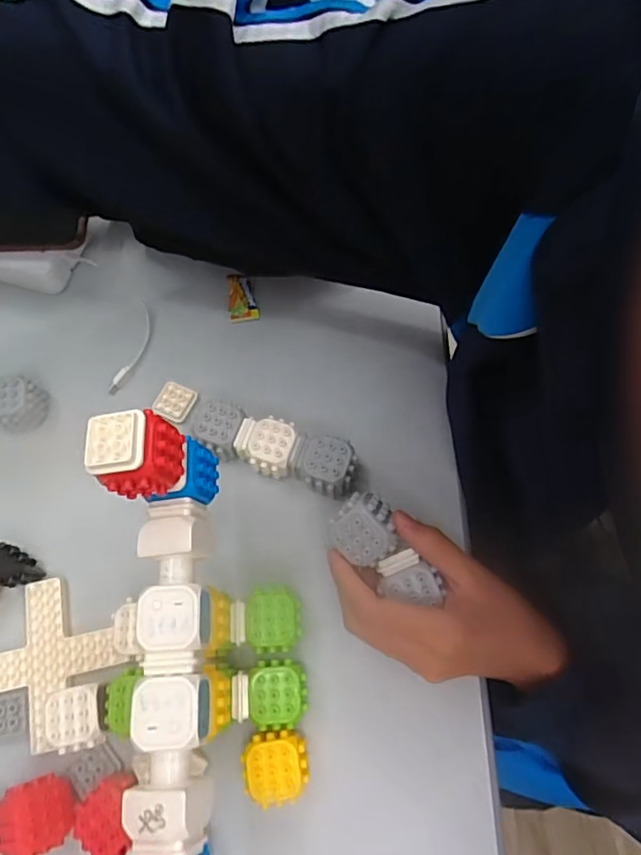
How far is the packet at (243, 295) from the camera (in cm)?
46.3
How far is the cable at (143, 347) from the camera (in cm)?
45.2
